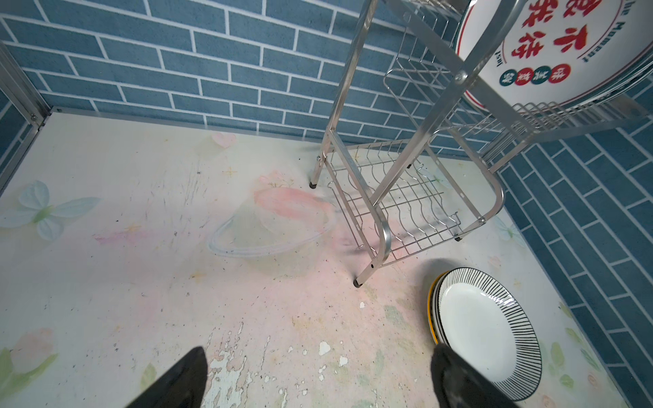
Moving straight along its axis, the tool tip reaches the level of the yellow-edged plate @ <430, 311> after 9.1 in.
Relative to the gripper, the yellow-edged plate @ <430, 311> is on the right.
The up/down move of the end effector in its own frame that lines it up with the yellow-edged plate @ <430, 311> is 9.2 in down.
